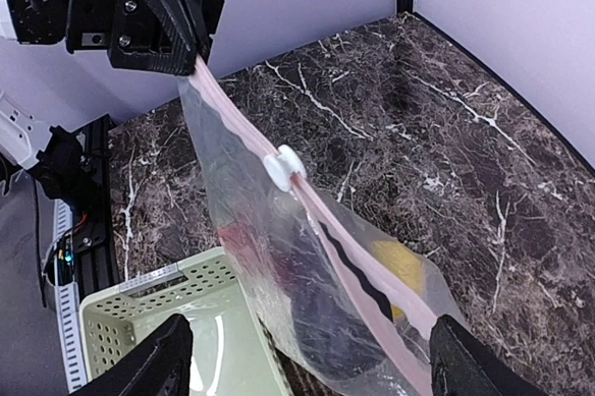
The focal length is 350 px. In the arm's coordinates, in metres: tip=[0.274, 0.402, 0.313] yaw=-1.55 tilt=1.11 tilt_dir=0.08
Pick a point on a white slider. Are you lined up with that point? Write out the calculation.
White slider: at (284, 164)
Where the gripper would land if it went straight down: (343, 376)
Gap right in the picture: about -0.009 m
Gap up in the picture: about 0.059 m
Picture right, in the arm's axes = (cos(yaw), sin(yaw)) = (cos(-1.55), sin(-1.55)) = (0.021, -1.000)
Picture up, in the arm's axes = (-sin(yaw), cos(yaw)) = (1.000, 0.021)
Move = gap right * picture right + gap up * picture up = -0.009 * (0.021, -1.000) + 0.059 * (1.000, 0.021) = (0.059, 0.010) m
Target = tip + move = (0.274, 0.402) + (0.059, 0.010) = (0.333, 0.412) m
Distance to move = sqrt(0.059^2 + 0.010^2) = 0.060 m
Lined up (within 0.02 m)? 0.060 >= 0.02, so no
